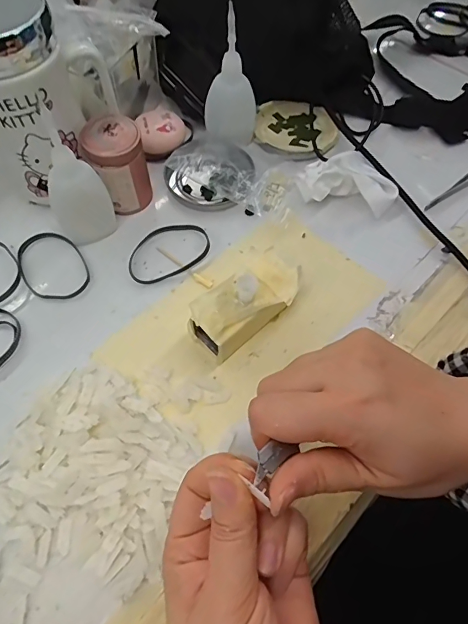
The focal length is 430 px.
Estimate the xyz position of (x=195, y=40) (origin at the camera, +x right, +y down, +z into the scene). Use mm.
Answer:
(-38, -270, 433)

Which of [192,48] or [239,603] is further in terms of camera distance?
[192,48]

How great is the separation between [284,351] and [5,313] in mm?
208

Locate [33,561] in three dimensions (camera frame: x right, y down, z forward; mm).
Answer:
(-115, 143, 244)

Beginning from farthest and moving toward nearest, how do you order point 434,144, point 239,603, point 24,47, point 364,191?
point 434,144
point 364,191
point 24,47
point 239,603

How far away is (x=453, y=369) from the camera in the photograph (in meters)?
0.261

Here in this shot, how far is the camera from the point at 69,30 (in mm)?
372

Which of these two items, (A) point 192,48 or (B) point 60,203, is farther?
(A) point 192,48

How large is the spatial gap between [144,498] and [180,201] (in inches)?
9.55

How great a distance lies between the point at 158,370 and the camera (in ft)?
0.993

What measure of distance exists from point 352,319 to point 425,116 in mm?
235

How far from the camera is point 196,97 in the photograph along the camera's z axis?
0.430 meters

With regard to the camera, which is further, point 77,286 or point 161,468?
point 77,286

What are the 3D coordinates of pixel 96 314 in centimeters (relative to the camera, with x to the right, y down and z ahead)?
(-10.4, 0.2, 32.6)

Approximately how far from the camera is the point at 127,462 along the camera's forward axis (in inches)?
10.38

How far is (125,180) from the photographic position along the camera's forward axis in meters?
0.341

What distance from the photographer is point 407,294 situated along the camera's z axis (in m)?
0.338

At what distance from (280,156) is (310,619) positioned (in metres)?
0.347

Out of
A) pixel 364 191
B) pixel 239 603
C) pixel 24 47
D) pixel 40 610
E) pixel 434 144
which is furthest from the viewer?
pixel 434 144

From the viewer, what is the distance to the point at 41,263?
1.117ft

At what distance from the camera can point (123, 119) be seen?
1.093 ft

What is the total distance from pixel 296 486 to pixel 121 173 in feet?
0.864

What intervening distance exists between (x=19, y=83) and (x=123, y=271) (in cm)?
14.1
